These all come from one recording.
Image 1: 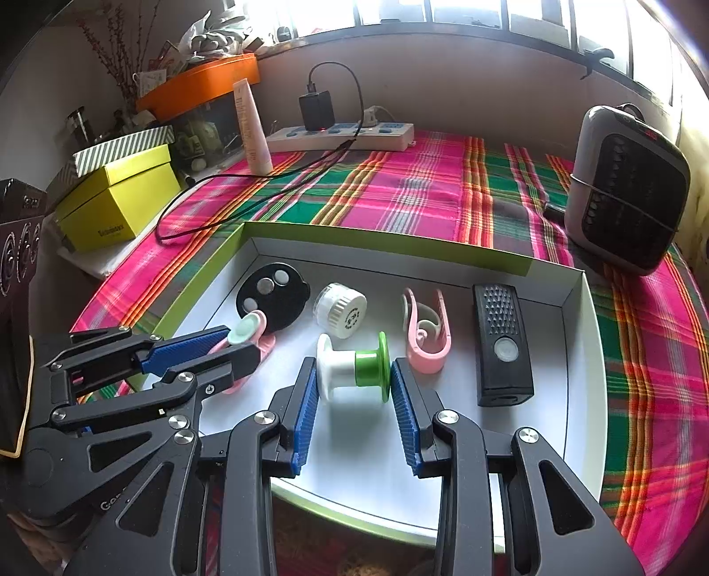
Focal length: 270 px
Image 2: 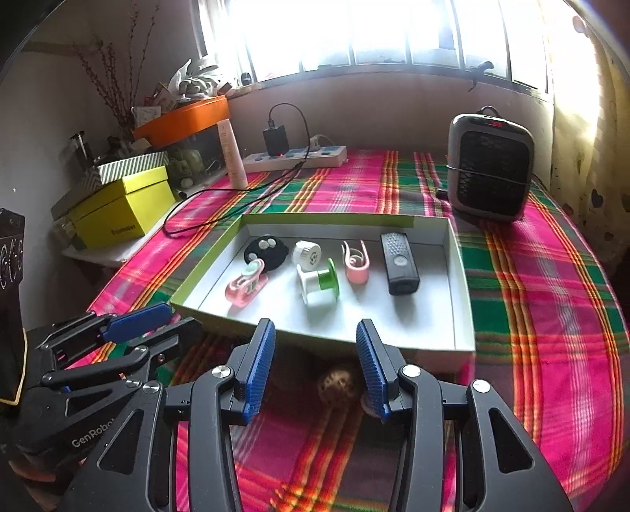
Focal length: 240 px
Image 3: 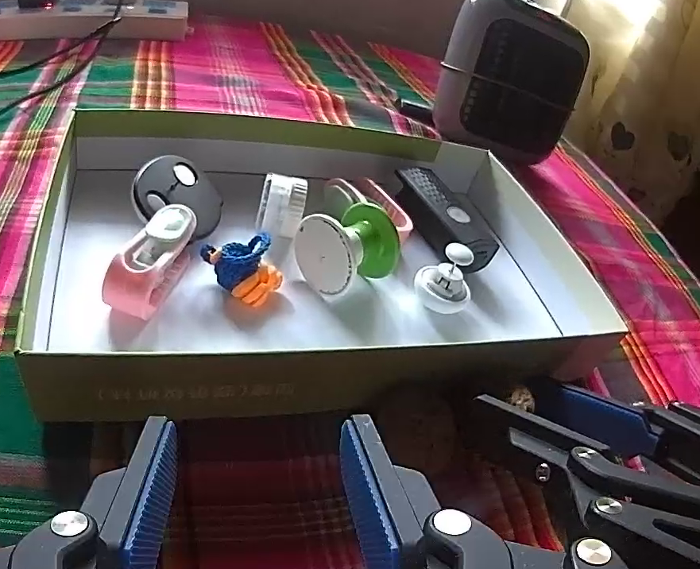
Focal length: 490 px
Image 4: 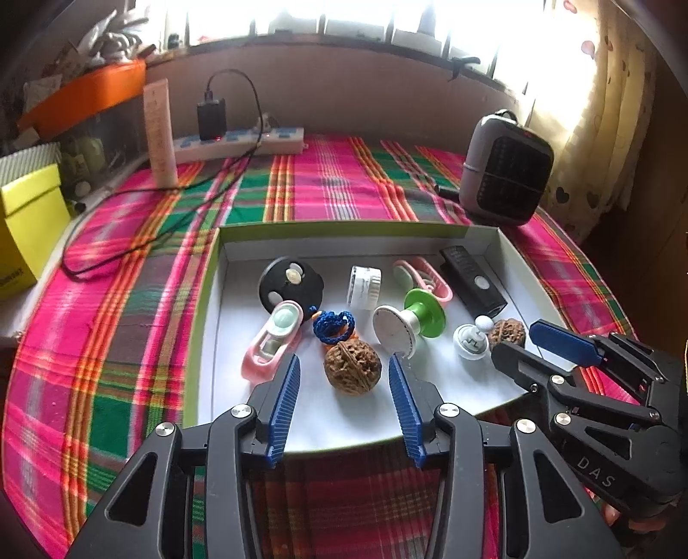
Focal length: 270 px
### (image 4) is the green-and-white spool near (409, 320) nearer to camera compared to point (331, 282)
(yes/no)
yes

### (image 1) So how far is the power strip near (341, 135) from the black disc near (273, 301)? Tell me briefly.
About 313 mm, straight-line.

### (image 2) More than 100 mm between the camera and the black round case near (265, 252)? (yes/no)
yes

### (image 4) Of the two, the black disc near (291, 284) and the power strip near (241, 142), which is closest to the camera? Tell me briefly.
Closer: the black disc

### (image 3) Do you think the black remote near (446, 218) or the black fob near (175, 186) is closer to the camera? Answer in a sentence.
That would be the black fob.

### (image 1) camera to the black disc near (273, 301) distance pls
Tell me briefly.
Close to 158 mm.

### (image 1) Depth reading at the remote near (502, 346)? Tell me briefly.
Close to 115 mm.

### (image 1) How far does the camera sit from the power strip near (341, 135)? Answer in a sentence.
Its depth is about 353 mm.

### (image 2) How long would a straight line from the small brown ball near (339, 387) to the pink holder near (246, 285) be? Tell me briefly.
Looks like 126 mm.

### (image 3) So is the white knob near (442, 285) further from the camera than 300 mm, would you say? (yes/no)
no

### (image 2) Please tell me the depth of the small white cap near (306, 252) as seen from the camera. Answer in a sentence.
The depth is 224 mm.

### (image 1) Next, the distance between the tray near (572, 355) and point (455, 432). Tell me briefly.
107 mm or so.

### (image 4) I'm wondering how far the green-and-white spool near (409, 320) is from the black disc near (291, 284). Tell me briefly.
Roughly 71 mm.

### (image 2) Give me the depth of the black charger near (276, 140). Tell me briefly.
About 486 mm.

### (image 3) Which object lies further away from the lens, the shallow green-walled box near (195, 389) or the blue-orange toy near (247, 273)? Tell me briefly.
Looks like the blue-orange toy.

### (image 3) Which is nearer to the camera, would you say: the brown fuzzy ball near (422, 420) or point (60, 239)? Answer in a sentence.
The nearer one is the brown fuzzy ball near (422, 420).

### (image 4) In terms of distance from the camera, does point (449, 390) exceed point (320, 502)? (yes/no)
yes

